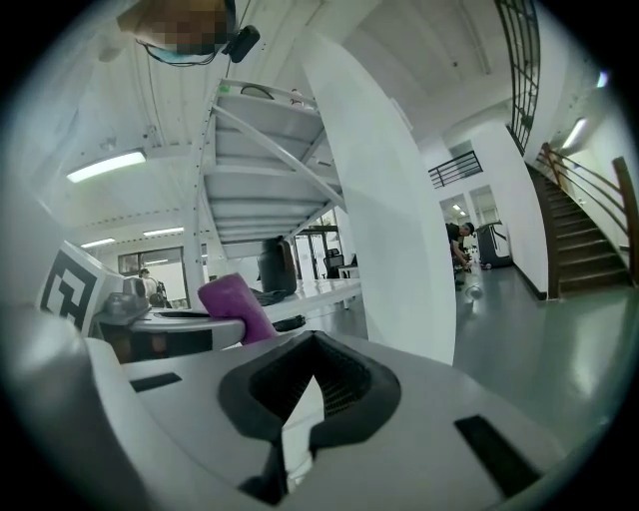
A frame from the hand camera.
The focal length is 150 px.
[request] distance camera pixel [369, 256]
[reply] 431 millimeters
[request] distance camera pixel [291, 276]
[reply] 552 millimeters
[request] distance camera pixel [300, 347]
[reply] 91 millimeters
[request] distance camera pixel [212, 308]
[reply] 142 millimeters
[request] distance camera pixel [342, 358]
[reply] 77 millimeters
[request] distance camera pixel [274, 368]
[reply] 67 millimeters
